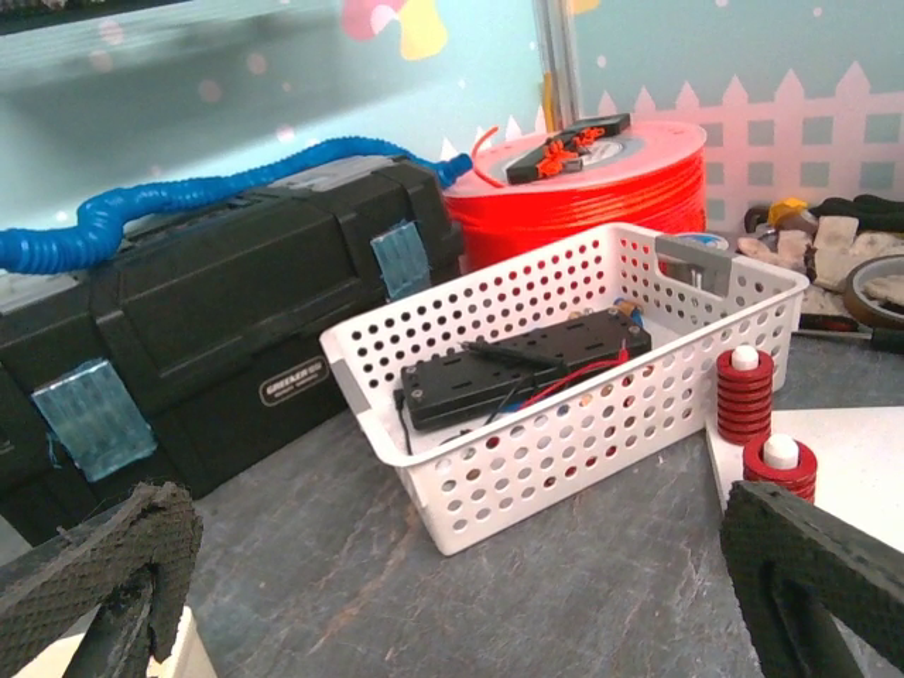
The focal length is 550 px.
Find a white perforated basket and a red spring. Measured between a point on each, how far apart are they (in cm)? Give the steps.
White perforated basket: at (475, 483), depth ≈ 31.7 cm
Red spring: at (745, 391), depth ≈ 32.5 cm
Offset across the image ≈ 16.9 cm
Depth offset = 32.5 - 31.7 = 0.8 cm
Straight-line distance = sqrt(offset across the image^2 + depth offset^2) = sqrt(16.9^2 + 0.8^2) = 16.9 cm
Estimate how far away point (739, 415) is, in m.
0.332
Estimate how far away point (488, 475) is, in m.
0.318
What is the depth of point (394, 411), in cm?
48.4
